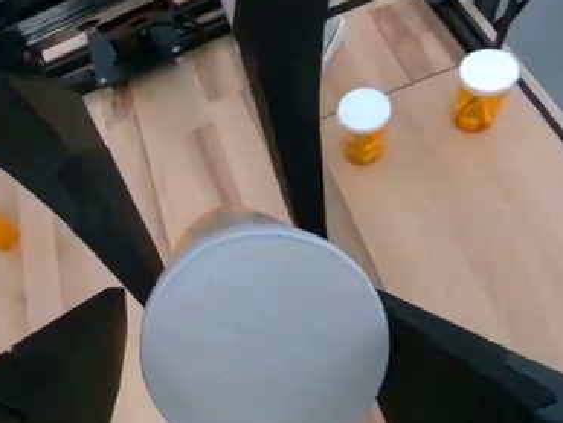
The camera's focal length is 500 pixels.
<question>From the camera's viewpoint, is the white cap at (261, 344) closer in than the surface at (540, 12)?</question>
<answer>yep</answer>
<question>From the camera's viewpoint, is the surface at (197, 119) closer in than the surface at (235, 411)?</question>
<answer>nope</answer>
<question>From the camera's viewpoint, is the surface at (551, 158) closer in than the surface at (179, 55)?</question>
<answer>yep</answer>
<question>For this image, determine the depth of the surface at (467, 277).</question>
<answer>0.446 m</answer>
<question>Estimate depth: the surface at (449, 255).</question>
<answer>0.456 m</answer>
